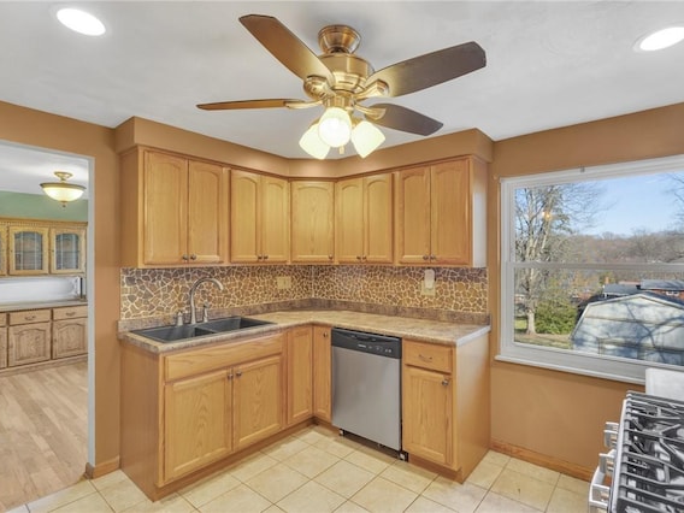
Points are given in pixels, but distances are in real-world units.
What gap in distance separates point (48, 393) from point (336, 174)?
3.73 metres

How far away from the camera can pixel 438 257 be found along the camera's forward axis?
2.78 m

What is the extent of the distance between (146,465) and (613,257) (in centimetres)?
320

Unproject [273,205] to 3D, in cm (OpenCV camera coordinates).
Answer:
(-59, -44, 327)

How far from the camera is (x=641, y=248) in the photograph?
231cm

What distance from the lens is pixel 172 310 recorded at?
113 inches

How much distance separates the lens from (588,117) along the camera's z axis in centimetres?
232

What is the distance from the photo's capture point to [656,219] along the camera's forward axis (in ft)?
7.42

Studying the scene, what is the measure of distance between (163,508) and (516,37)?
295cm

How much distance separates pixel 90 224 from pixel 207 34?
1629 millimetres

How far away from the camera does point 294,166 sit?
11.1 ft

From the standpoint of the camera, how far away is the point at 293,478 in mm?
2436

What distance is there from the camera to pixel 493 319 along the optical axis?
281cm

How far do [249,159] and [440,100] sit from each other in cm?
161

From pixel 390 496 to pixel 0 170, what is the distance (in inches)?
185

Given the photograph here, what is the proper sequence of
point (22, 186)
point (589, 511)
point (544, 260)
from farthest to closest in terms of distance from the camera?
point (22, 186)
point (544, 260)
point (589, 511)

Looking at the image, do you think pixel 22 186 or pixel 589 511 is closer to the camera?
pixel 589 511

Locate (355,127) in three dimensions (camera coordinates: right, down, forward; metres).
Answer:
(0.06, -0.55, 1.61)

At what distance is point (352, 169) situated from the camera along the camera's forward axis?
329 cm

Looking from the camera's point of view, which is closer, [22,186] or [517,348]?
[517,348]

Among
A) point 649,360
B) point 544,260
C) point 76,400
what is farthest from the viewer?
point 76,400

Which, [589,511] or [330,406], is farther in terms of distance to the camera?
[330,406]

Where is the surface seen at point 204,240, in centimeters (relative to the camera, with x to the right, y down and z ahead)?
(-101, -12, 277)
